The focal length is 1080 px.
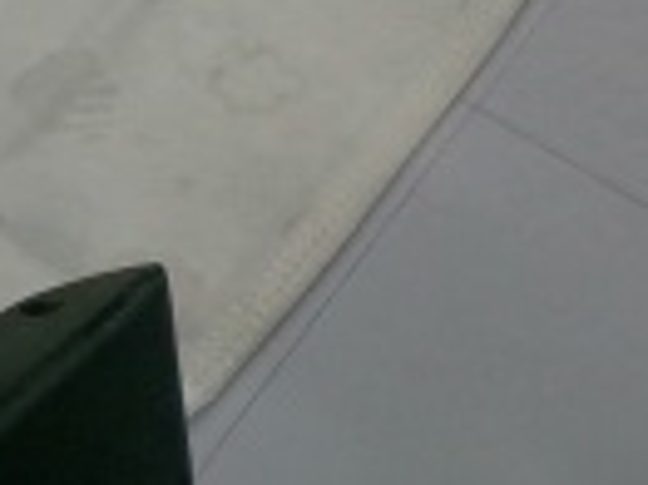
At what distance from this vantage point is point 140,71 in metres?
0.197

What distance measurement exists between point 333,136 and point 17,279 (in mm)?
54

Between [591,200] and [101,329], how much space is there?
0.108m

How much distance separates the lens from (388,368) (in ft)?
0.562

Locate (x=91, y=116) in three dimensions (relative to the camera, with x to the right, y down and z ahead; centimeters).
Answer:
(-3.7, -2.1, 19.6)

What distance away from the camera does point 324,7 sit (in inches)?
7.68

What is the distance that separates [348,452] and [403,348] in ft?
0.059

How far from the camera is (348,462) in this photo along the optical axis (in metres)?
0.167

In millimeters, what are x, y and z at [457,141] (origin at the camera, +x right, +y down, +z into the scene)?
(23, -17, 182)

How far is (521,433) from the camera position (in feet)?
0.533

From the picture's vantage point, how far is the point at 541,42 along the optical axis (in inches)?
7.30

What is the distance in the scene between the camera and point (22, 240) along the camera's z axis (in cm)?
18.9

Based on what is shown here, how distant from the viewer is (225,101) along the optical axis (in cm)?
19.2

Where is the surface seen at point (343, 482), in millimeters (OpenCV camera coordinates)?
(4, 36, 167)

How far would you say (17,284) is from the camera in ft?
0.611
